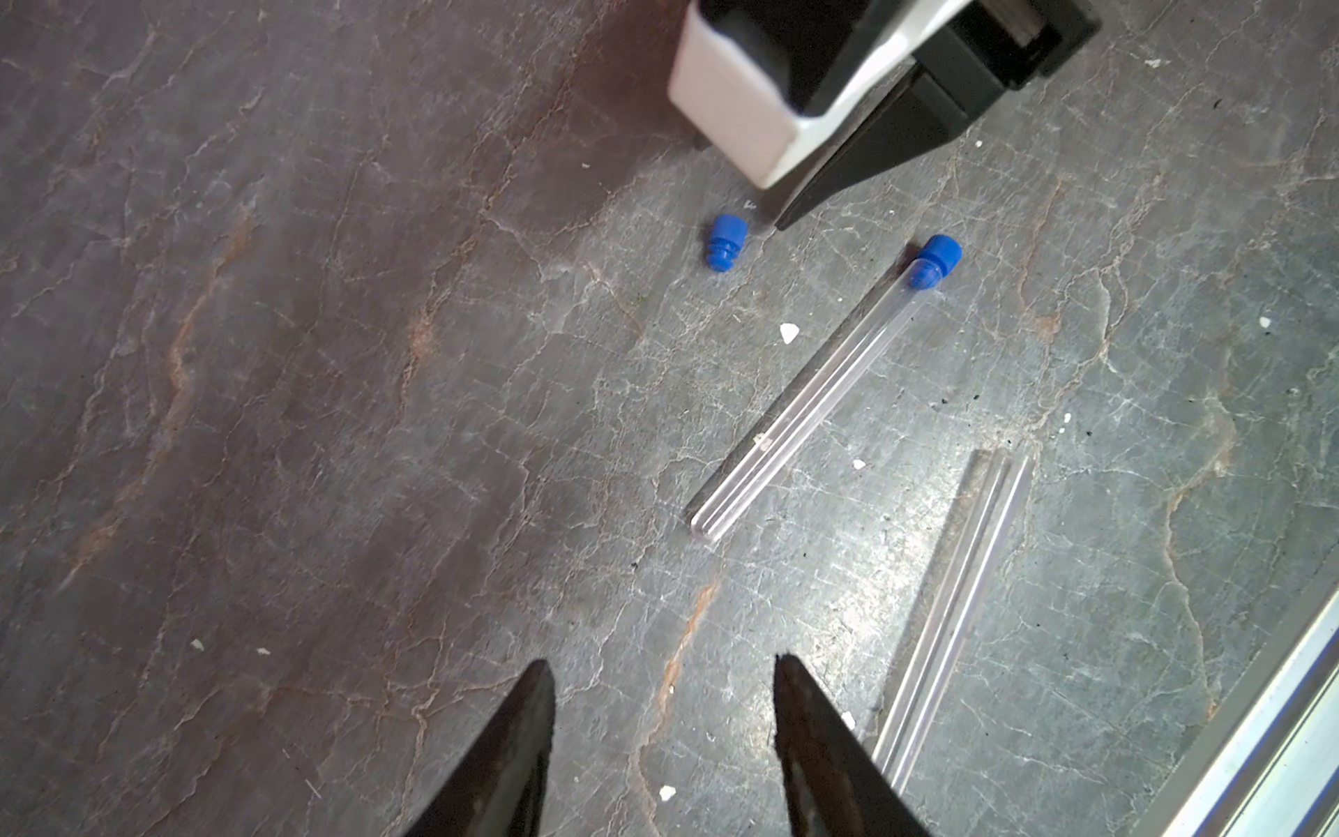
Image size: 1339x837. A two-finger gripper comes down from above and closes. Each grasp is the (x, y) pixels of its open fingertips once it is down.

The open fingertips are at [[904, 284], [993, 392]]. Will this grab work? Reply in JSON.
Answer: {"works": false, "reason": "finger_hits_object"}

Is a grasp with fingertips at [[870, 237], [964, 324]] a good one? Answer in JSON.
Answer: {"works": true}

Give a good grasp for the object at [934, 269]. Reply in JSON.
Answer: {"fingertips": [[884, 255], [948, 309]]}

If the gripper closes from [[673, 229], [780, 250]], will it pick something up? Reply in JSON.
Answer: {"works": true}

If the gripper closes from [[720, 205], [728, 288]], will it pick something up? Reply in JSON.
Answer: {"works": false, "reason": "slips"}

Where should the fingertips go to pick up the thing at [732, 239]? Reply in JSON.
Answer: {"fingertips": [[685, 236], [764, 256]]}

